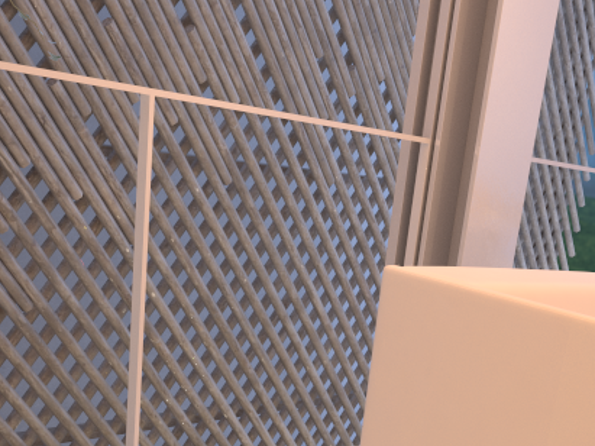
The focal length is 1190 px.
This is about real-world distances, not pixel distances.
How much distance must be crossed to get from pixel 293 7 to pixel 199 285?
860mm

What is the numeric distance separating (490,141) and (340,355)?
264 cm

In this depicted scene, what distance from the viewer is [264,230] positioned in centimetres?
419

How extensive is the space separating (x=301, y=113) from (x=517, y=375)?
9.66 feet

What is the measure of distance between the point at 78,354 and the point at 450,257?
5.61ft

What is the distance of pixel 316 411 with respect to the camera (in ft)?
14.9

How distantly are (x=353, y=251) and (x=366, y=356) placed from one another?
486 millimetres

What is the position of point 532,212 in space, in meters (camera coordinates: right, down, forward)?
(1.03, -0.07, 5.66)

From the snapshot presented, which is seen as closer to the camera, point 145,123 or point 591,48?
point 145,123

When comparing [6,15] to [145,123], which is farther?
[6,15]

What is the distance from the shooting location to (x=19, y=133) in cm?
339

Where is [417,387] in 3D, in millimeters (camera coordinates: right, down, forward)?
(139, 179, 1478)

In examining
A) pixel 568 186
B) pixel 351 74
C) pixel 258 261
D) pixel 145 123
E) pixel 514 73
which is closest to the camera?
pixel 145 123

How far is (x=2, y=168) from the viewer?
11.3 feet

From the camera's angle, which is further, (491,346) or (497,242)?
(497,242)

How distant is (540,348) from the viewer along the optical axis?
1.36 meters

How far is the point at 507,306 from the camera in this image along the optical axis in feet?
4.58

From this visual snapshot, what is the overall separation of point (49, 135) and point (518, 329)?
89.8 inches

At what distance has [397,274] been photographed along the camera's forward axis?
151 centimetres

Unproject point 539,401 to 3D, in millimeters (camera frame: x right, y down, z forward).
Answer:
(265, 179, 1358)

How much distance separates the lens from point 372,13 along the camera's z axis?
4.51 meters

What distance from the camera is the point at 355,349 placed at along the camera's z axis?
15.5 ft

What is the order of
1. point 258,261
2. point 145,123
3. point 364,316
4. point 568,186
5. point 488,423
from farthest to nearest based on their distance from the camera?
point 568,186
point 364,316
point 258,261
point 145,123
point 488,423
